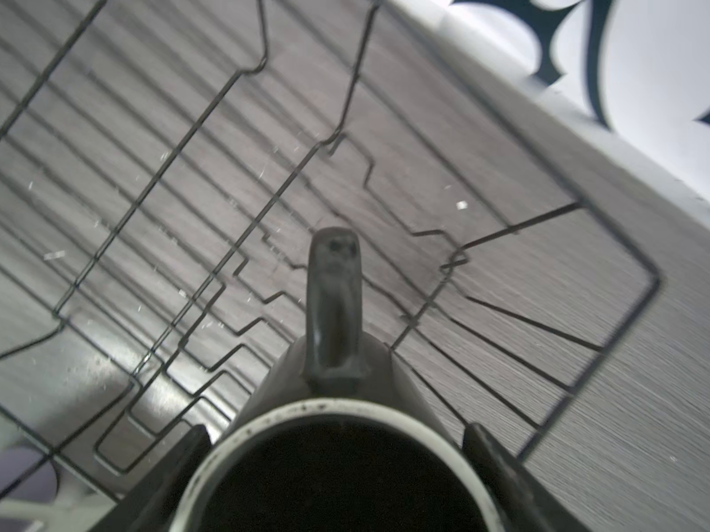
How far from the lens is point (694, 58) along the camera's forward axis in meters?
0.23

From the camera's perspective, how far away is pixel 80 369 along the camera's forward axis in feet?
0.78

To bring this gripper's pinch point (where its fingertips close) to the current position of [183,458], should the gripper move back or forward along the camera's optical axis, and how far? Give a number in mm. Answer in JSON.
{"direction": "back", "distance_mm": 19}

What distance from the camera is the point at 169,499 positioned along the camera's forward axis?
68 mm

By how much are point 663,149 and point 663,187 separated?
3.3cm

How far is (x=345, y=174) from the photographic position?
0.841 feet

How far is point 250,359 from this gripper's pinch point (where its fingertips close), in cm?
18.1

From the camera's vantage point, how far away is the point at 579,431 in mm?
295

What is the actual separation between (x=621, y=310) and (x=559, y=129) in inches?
6.68

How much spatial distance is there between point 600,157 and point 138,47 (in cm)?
41.4

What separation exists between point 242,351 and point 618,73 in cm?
37.6

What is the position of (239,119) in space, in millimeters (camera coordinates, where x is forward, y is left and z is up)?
(243, 97, 114)

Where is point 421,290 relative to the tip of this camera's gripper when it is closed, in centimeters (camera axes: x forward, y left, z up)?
(17.5, -6.3, 3.1)

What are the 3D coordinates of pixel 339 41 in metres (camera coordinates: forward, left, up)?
(0.254, 0.014, 0.178)

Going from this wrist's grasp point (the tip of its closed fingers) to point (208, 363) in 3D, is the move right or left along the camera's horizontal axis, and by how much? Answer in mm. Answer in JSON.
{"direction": "left", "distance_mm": 121}

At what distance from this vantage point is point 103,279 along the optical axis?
0.23 metres

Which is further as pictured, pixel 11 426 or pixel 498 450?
pixel 11 426

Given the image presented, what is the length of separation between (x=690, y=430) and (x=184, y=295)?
48.6cm

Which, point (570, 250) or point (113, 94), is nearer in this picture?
point (113, 94)

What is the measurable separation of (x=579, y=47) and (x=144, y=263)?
390 millimetres

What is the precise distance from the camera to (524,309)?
11.22 inches

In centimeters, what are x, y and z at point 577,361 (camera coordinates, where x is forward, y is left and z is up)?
(29.3, -20.8, -8.4)

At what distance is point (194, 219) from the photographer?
0.24 meters

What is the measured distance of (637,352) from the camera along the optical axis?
0.981 ft
